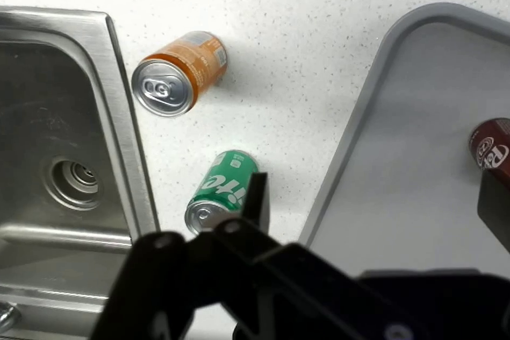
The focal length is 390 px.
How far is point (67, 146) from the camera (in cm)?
66.9
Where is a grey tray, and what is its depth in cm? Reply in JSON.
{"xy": [465, 69], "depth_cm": 39.6}
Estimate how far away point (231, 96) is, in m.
0.44
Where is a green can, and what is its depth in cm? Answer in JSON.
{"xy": [222, 191], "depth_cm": 39.9}
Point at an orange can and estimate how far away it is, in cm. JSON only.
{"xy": [179, 71], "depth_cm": 32.8}
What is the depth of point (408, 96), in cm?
41.5
